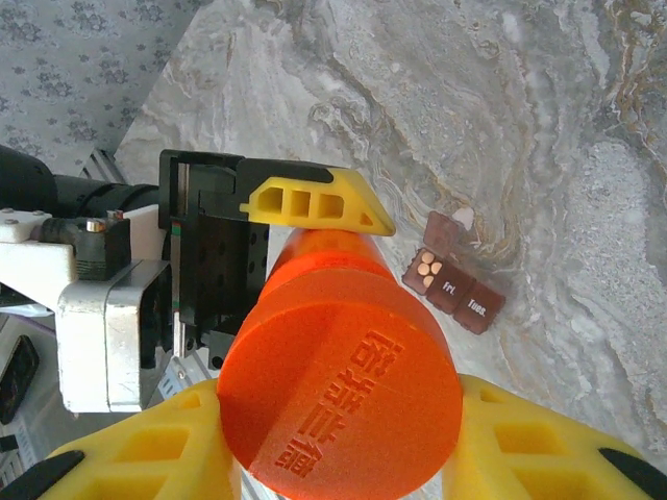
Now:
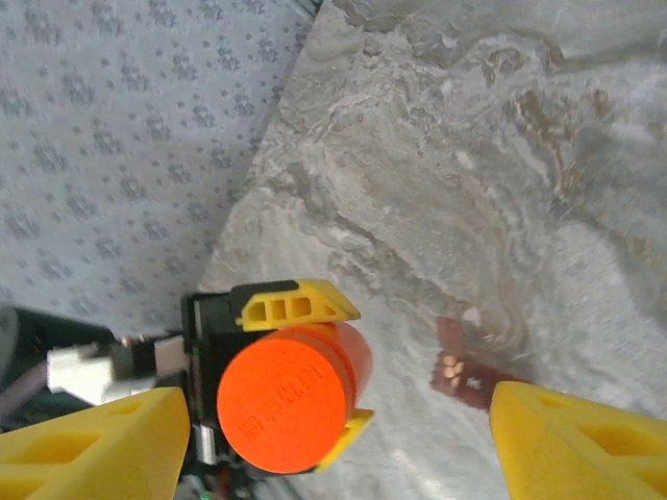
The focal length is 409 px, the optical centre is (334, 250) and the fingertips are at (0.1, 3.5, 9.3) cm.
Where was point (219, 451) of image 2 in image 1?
[190, 343]
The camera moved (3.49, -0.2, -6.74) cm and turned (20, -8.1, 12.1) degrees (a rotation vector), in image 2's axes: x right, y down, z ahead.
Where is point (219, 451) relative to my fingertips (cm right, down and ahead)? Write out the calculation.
Match in image 1: (190, 343)
Lens distortion: small
With the camera's turn undone = (190, 343) rotated by (-20, 8.1, -12.1) degrees = (276, 533)
Disparity in y = 533 - 451 = 82 px
Pixels from centre = 533 - 250 = 283 px
Depth = (focal length · move down - pixels from centre · move ahead) / disparity = (409 · (-0.2) - 283 · (-6.74)) / 82 = (-81.8 - (-1907.42)) / 82 = 1825.62 / 82 = 22.3 cm
Right of the camera ≈ -6.4 cm
Down from the camera ≈ 11.1 cm
Offset = (right, down, depth) - fingertips = (-6.4, 11.1, 22.3) - (0.1, 3.5, 9.3) = (-6.5, 7.6, 13.0) cm
Between the fingers? no
